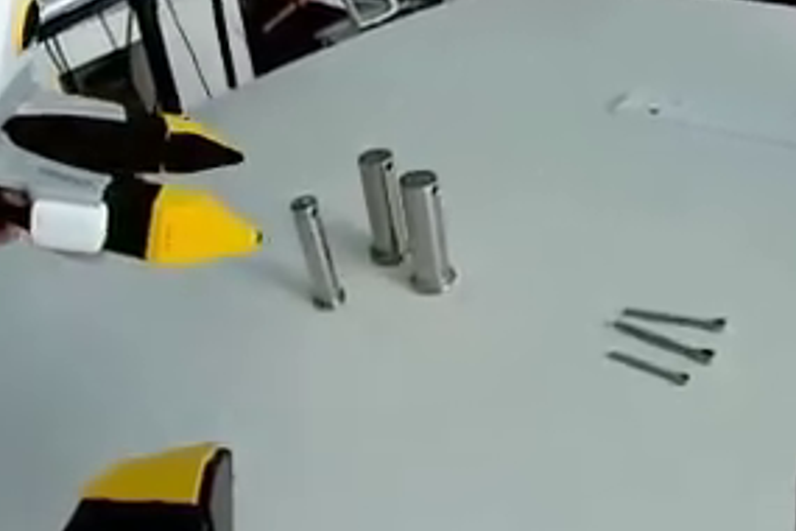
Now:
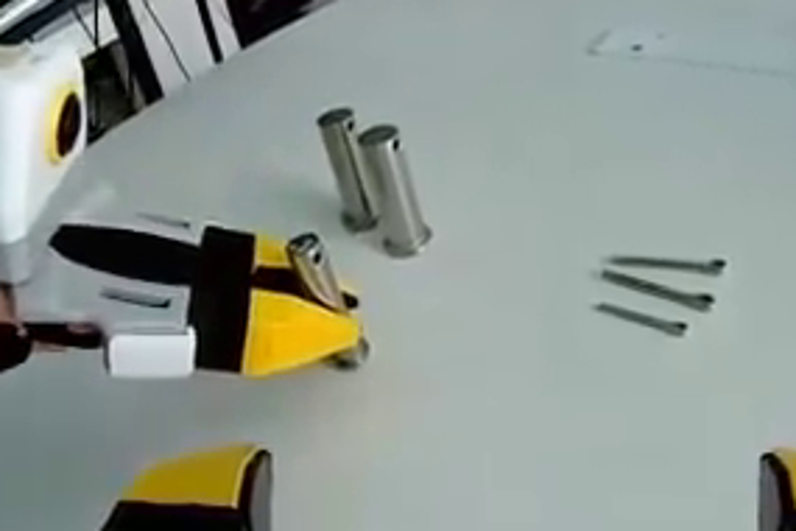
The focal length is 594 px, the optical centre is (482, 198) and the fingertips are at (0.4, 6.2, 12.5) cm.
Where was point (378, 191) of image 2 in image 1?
[408, 230]
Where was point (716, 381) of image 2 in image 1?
[716, 431]
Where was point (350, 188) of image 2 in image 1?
[381, 225]
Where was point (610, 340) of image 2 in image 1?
[618, 387]
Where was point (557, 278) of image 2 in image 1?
[571, 325]
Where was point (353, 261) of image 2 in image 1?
[378, 293]
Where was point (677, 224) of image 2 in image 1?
[684, 283]
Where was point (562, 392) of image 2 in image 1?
[573, 431]
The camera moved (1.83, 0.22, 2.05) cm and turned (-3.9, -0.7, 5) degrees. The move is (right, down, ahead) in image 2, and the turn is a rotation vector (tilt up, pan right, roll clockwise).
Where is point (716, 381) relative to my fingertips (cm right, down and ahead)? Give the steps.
In image 1: (716, 431)
Lens distortion: too large to triangulate
Depth by eye ≈ 20.4 cm
Right of the camera ≈ 8.8 cm
Down from the camera ≈ 6.9 cm
Offset = (right, down, depth) - fingertips = (8.8, 6.9, 20.4) - (0.4, 6.2, 12.5) = (8.4, 0.7, 7.9) cm
Is that point where the fingertips would close? no
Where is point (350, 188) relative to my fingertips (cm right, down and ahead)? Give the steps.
In image 1: (381, 225)
Lens distortion: small
Corrected for the turn = (381, 225) rotated by (3.9, 0.7, -5) degrees = (390, 193)
Parallax in x = 390 - 350 = 40 px
Pixels from centre = 390 - 482 = -92 px
Depth = (focal length · move right - pixels from centre · move ahead) / parallax = (594 · 1.83 - (-92) · 2.05) / 40 = (1087.02 - (-188.6)) / 40 = 1275.62 / 40 = 31.9 cm
Right of the camera ≈ -7.3 cm
Down from the camera ≈ -0.5 cm
Offset = (right, down, depth) - fingertips = (-7.3, -0.5, 31.9) - (0.4, 6.2, 12.5) = (-7.7, -6.7, 19.4) cm
Is that point where the fingertips would close? no
